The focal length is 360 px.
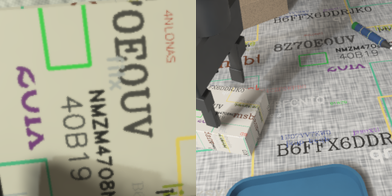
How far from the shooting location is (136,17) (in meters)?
0.11

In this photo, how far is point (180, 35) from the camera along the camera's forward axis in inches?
4.41

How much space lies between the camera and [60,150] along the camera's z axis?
120mm

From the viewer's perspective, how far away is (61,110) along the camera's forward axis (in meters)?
0.12

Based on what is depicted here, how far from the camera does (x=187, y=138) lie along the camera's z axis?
0.12m

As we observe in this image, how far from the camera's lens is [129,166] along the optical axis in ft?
0.40

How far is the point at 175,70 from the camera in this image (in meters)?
0.11
